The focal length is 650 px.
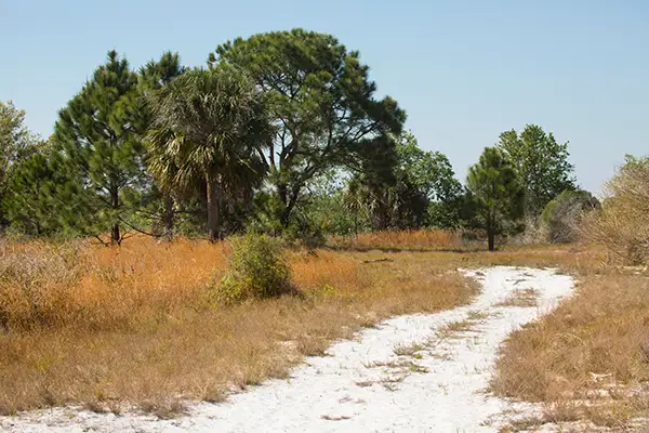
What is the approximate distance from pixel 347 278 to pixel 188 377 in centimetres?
991

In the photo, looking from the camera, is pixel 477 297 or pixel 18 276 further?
pixel 477 297

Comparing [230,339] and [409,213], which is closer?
[230,339]

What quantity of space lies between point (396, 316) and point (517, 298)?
15.1 ft

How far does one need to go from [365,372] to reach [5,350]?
4.59m

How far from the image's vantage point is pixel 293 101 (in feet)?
112

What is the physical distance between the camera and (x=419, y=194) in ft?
142

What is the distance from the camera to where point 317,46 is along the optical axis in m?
35.9

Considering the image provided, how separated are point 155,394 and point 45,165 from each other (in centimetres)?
2667

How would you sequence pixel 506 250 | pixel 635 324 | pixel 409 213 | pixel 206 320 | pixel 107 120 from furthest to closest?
pixel 409 213 → pixel 506 250 → pixel 107 120 → pixel 206 320 → pixel 635 324

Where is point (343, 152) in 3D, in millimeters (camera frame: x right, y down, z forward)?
(1056, -3590, 36219)

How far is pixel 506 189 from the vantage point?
35.9 m

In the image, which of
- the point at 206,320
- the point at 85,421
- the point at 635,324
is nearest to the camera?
the point at 85,421

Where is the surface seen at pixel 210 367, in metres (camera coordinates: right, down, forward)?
(-1.35, 1.78, 7.66)

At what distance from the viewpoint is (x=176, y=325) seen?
1045 cm

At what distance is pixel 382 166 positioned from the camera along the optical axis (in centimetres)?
3612

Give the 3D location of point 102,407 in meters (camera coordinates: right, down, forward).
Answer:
(-2.10, 1.81, 6.14)

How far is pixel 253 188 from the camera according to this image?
25125 mm

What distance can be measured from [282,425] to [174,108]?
1778 cm

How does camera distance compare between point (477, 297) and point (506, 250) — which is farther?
point (506, 250)

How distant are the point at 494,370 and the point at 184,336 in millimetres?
4467

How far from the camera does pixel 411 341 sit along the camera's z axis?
401 inches

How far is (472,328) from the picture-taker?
37.4ft
